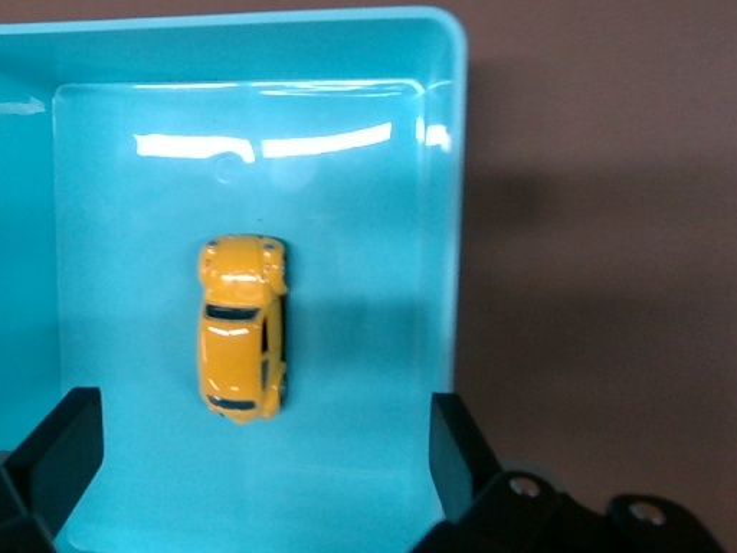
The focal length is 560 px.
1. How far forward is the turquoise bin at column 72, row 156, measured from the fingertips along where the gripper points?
18.0 cm
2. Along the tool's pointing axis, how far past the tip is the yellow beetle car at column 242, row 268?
13.4 cm
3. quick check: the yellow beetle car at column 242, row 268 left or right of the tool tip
left
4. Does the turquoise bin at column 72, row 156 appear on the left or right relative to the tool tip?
left
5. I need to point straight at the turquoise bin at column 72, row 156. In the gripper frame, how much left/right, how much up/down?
12.9 cm to the left / 8.1 cm up
